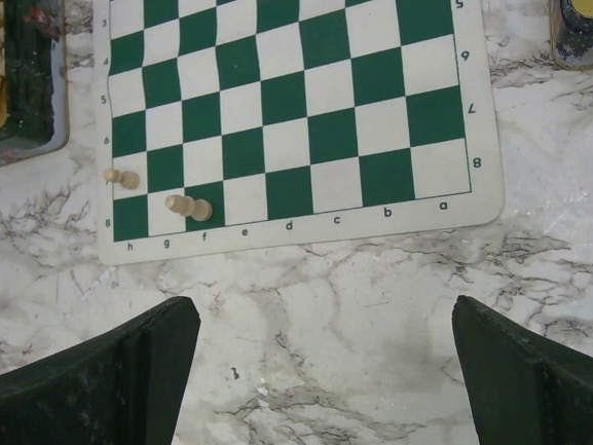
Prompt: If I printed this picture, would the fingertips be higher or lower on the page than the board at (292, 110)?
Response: Lower

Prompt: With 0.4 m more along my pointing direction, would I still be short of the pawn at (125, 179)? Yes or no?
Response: No

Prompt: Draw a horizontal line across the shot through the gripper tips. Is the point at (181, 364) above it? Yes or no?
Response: No

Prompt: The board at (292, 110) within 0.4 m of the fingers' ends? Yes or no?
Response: Yes

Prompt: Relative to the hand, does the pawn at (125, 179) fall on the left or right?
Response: left

